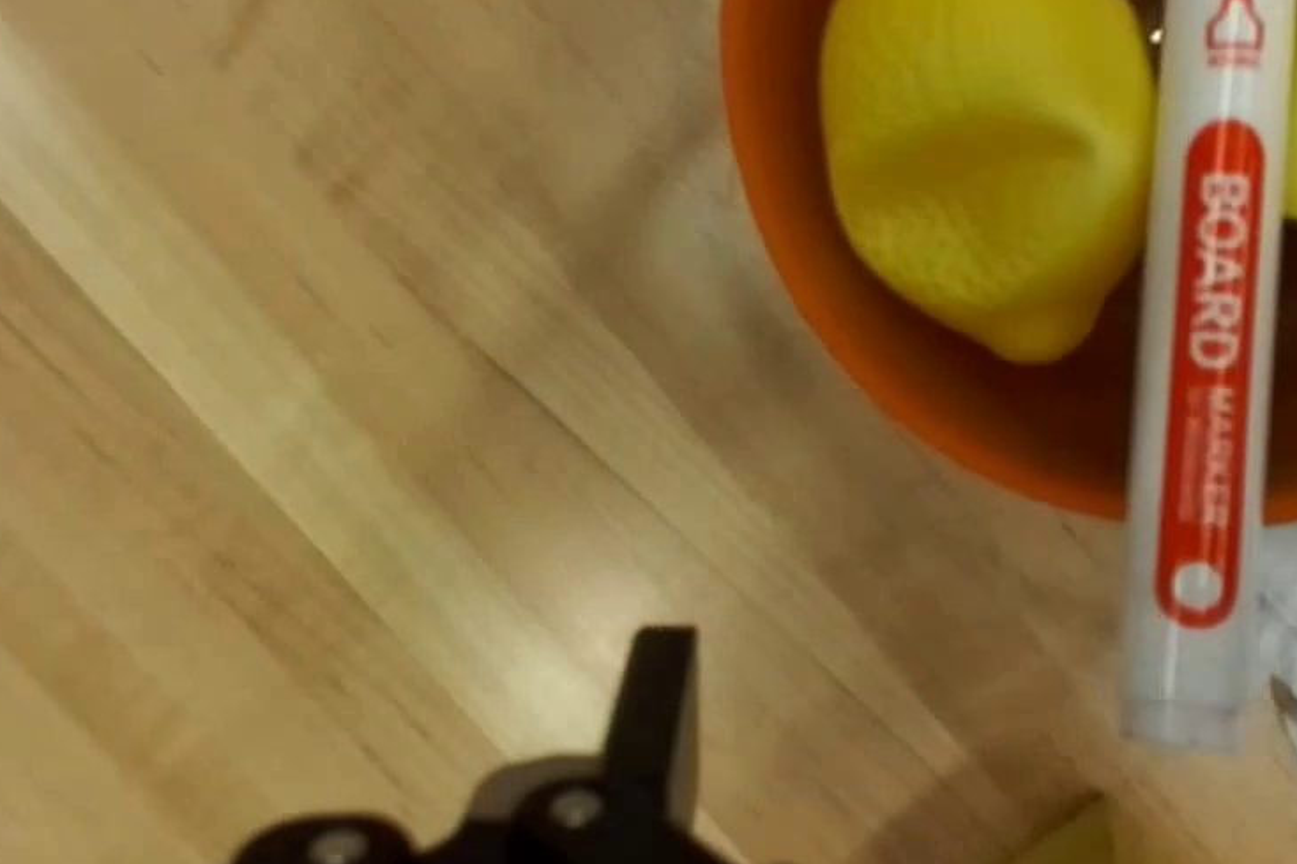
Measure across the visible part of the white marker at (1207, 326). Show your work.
Actual size ≈ 1.6 cm
Edges: (1138, 323), (1272, 330)
Size in the image = √((1272 − 1138)² + (330 − 323)²) = 134 px
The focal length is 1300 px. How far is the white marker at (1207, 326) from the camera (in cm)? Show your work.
Distance from the camera = focal length × actual size ÷ size in the image = 1300 × 1.6 ÷ 134 = 15.5 cm
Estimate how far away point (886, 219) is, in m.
0.18
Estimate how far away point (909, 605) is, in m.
0.25
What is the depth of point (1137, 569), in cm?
15.5
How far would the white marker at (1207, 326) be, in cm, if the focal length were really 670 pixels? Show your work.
Distance from the camera = focal length × actual size ÷ size in the image = 670 × 1.6 ÷ 134 = 8.0 cm
